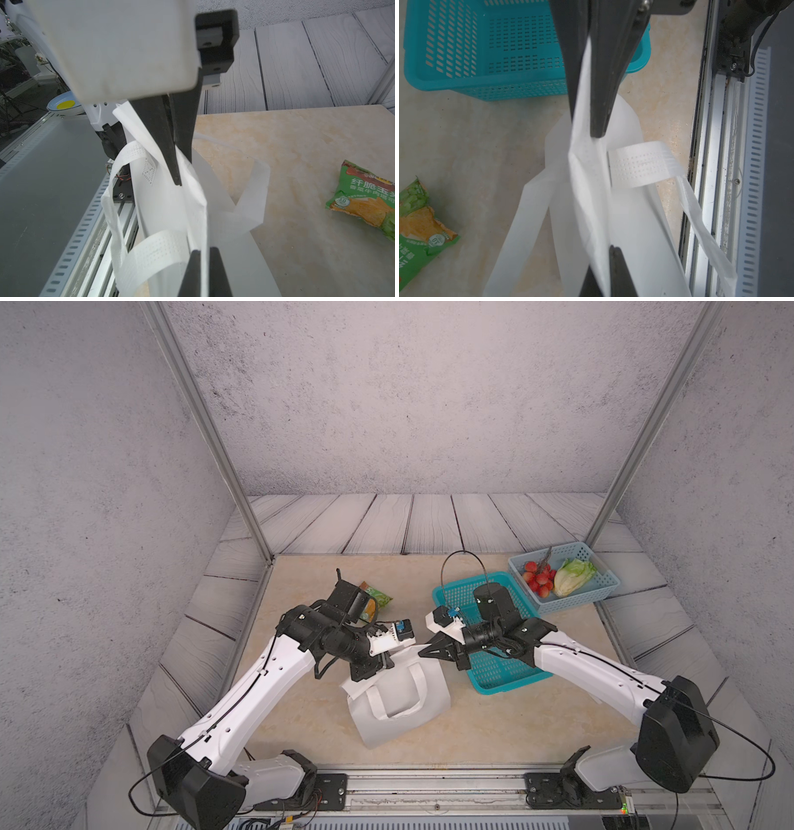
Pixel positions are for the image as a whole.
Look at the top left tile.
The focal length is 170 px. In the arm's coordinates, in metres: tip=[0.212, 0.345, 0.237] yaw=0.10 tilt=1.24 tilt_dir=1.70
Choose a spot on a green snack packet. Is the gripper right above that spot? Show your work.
Green snack packet: pixel (376, 205)
Where the gripper would land: (201, 253)
Offset right in the picture: about 0.286 m
Offset up in the picture: about 0.120 m
Picture right, in the arm's axes = (cos(yaw), sin(yaw)) = (cos(0.10), sin(0.10)) = (0.995, 0.100)
Picture up, in the arm's axes = (-sin(yaw), cos(yaw)) = (-0.100, 0.995)
Move = offset right * picture right + offset up * picture up = 0.286 * (0.995, 0.100) + 0.120 * (-0.100, 0.995) = (0.273, 0.148) m
Goal = tip + move = (0.212, 0.345) + (0.273, 0.148) = (0.485, 0.493) m
Length of the move = sqrt(0.273^2 + 0.148^2) = 0.311 m
Lined up (within 0.02 m)? 0.311 >= 0.02, so no
